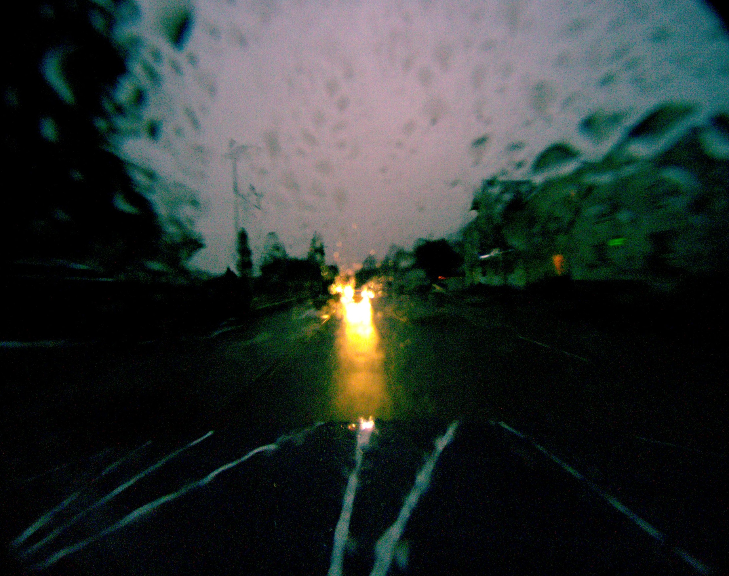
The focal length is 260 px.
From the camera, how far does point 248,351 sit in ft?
23.4

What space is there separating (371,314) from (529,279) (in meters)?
17.6

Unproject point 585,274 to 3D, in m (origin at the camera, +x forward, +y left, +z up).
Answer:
(18.26, -15.53, 0.92)

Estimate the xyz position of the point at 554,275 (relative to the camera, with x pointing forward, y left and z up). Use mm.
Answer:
(24730, -18019, 1160)

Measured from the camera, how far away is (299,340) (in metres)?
8.45

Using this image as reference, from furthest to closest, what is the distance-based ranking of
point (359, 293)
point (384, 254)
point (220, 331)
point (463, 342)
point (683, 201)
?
point (384, 254) → point (359, 293) → point (683, 201) → point (220, 331) → point (463, 342)

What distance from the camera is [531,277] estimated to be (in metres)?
24.5

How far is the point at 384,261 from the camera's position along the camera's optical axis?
56108 millimetres

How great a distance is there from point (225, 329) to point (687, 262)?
22150 millimetres

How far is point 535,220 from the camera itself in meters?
24.6

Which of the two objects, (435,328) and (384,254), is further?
(384,254)

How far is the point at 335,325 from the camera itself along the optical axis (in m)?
11.8

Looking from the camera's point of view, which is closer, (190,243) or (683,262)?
(190,243)

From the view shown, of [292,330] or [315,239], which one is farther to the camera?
[315,239]

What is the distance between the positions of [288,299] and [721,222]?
25.1m

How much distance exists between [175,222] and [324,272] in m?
56.5

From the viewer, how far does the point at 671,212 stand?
13339 millimetres

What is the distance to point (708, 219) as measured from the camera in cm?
1201

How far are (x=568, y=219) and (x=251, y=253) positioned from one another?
2811 centimetres

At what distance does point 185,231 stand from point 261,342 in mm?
4022

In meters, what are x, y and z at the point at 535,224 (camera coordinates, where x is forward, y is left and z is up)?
(24.55, -16.05, 5.99)

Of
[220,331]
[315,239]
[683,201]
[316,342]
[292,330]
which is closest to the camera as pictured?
[316,342]

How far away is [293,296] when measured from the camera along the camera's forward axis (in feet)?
80.1
